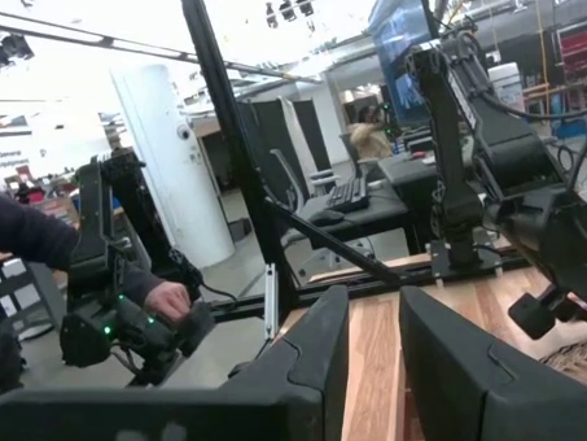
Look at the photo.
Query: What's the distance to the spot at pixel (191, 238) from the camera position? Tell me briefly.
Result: 4.26 m.
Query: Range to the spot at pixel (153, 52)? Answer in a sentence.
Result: It's 4.21 m away.
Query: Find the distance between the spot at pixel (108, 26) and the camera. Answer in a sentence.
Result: That's 3.87 m.
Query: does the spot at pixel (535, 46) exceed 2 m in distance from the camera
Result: yep
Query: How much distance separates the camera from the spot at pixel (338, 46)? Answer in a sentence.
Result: I'd say 4.82 m.
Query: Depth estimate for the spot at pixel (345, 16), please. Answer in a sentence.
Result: It's 4.74 m away.
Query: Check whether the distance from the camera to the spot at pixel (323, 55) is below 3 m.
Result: nope
